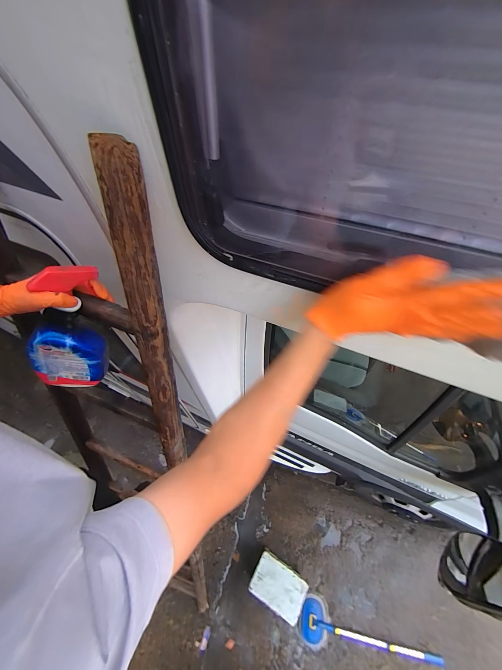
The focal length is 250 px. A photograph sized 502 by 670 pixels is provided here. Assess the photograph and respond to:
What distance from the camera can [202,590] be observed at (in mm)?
1467

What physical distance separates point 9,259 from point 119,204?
403 mm

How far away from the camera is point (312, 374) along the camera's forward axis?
317 millimetres

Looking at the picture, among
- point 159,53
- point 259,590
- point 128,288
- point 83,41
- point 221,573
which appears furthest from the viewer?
point 221,573

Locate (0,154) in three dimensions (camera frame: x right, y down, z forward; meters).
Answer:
(-0.415, -0.298, 0.415)

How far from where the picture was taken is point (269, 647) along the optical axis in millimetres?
1646

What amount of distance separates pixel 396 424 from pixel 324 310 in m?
1.618

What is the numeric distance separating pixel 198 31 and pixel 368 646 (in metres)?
2.806

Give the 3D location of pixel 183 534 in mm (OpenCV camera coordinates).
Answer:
(-70, 205, 257)

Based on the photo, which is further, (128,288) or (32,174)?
(32,174)

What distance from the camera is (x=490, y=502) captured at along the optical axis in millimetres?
970

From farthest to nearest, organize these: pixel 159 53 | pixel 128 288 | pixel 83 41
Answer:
pixel 128 288
pixel 83 41
pixel 159 53

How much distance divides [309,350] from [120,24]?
0.350 metres

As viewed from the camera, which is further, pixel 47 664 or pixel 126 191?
pixel 126 191

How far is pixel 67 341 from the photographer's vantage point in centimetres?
46.0

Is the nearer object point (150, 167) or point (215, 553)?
point (150, 167)

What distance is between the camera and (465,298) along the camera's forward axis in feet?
0.762

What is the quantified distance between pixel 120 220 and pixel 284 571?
7.231ft

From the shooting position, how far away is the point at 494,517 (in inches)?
37.26

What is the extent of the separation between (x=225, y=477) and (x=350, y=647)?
2.416 meters

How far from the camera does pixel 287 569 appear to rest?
167.7cm

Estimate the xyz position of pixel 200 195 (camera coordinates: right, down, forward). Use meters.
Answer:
(-0.058, -0.160, 0.289)

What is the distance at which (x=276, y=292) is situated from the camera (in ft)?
1.281
